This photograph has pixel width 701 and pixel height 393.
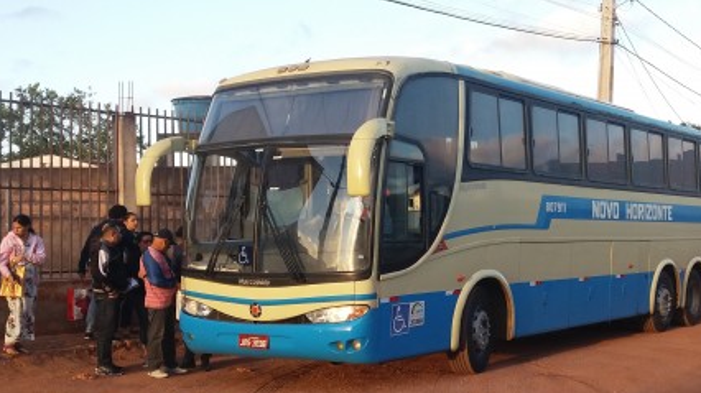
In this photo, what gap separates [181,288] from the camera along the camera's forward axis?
10384 mm

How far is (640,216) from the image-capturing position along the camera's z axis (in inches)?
592

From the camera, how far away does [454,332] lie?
34.1 feet

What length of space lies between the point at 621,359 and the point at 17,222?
7741 mm

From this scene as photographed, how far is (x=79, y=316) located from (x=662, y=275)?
9.57 m

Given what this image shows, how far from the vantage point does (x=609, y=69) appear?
23824 millimetres

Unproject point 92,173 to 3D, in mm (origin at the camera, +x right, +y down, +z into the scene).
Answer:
(-3942, -352, 14597)

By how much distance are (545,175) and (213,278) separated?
15.8 ft

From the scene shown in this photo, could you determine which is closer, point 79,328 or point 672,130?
point 79,328

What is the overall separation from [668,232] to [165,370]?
9.31 m

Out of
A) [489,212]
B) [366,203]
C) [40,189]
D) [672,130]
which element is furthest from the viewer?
[672,130]

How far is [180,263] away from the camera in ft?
38.4

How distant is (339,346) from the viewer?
362 inches

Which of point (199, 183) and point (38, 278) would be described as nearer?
point (199, 183)

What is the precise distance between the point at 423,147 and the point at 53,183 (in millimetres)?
7130

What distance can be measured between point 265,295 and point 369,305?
1075 mm

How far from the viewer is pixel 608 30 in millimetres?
24157

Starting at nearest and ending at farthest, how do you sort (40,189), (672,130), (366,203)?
(366,203) → (40,189) → (672,130)

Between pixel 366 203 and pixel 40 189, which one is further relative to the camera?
pixel 40 189

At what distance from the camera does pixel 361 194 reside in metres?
8.38

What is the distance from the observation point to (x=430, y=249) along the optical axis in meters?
10.1

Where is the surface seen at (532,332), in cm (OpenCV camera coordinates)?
(232, 174, 1205)

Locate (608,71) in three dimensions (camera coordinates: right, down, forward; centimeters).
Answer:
(647, -314, 2381)
